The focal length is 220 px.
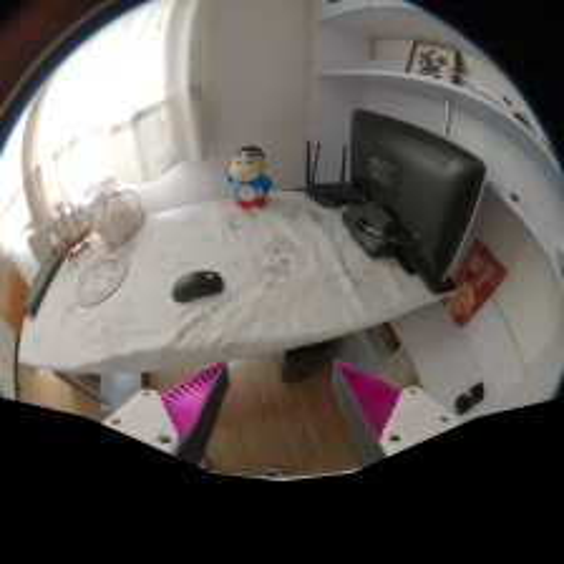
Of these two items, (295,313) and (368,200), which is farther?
(368,200)

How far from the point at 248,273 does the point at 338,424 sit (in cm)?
99.9

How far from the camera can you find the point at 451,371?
20.10 inches

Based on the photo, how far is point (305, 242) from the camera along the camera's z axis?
2.058 ft

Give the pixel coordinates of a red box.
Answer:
(472, 288)

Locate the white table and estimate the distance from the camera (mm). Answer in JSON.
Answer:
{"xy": [278, 315], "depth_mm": 461}

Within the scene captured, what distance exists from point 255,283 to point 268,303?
0.214 ft

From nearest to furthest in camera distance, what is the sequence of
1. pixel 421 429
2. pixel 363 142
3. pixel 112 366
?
1. pixel 421 429
2. pixel 112 366
3. pixel 363 142

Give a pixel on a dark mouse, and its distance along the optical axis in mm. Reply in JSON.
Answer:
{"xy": [197, 285], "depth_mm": 472}

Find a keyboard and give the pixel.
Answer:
(41, 283)

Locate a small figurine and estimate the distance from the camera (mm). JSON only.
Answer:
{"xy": [250, 180], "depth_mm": 643}

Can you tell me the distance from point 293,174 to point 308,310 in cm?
79.4

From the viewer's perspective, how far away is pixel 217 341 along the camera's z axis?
0.414 metres

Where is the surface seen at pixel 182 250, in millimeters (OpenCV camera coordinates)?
(-288, -88, 588)

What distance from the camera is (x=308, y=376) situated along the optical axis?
1.158m

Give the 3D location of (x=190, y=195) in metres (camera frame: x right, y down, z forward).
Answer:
(-0.447, -0.417, 0.945)

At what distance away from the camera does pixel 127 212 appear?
1.953ft

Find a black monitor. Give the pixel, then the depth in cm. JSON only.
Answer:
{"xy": [416, 182], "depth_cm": 39.6}

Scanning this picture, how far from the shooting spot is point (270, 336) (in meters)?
0.430

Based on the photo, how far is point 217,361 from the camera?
418 millimetres

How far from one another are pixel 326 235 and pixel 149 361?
58.7 centimetres

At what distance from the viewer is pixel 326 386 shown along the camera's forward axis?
114.2cm

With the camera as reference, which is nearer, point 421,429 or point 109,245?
point 421,429
